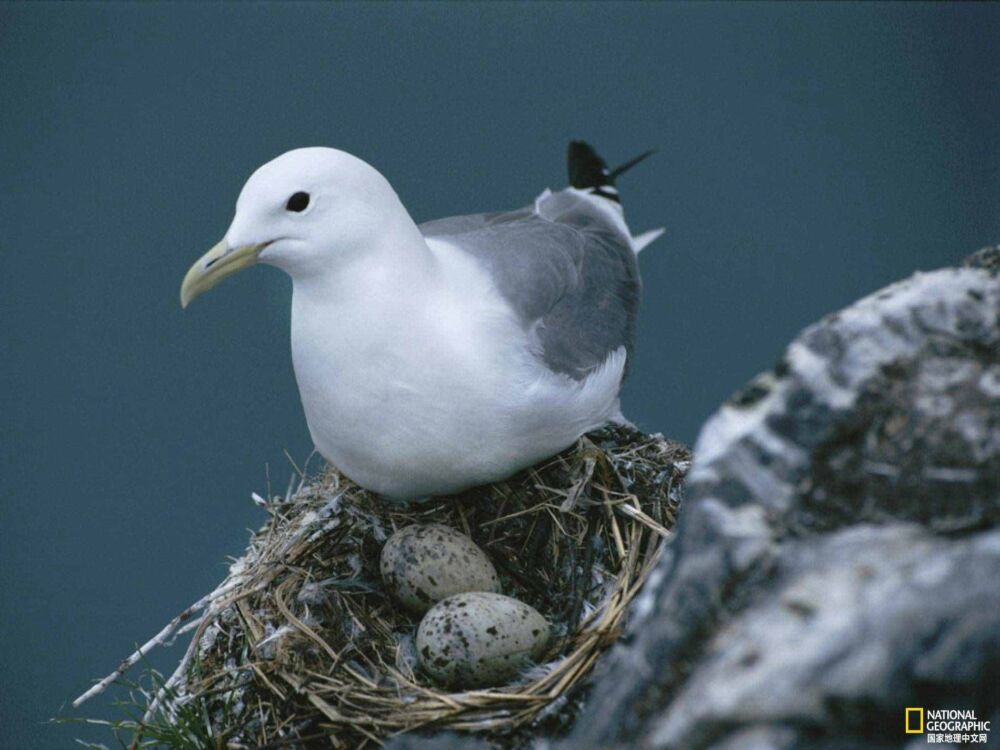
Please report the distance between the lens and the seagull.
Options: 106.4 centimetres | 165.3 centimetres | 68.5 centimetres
68.5 centimetres
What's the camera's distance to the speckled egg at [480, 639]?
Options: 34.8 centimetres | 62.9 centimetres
62.9 centimetres
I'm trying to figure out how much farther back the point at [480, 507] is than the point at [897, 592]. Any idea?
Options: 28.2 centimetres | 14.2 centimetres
28.2 centimetres
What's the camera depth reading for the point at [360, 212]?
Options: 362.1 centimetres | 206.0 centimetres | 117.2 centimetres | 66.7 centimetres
66.7 centimetres
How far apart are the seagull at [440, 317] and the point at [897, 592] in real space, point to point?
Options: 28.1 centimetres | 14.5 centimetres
28.1 centimetres
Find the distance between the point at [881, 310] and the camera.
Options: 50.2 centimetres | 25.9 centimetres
50.2 centimetres
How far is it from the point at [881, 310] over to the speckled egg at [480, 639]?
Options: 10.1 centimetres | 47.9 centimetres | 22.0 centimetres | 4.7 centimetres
22.0 centimetres
